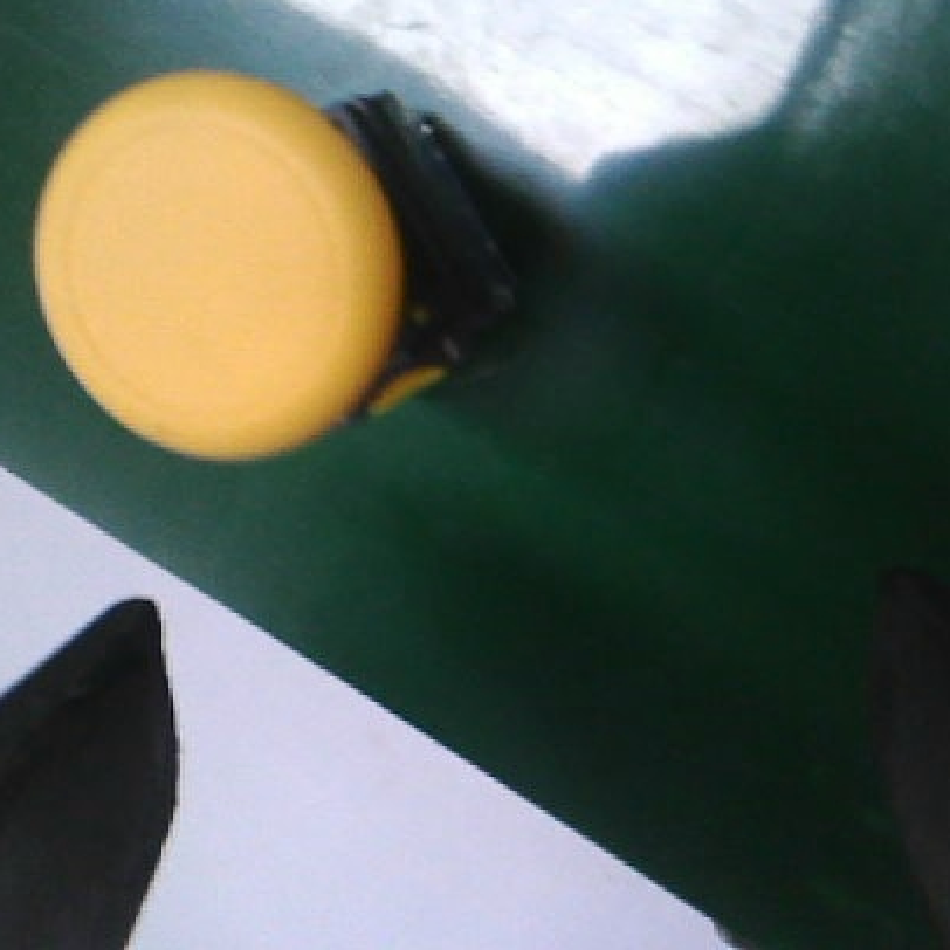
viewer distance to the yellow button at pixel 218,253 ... 4.5 inches
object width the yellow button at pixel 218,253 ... 1.5 inches
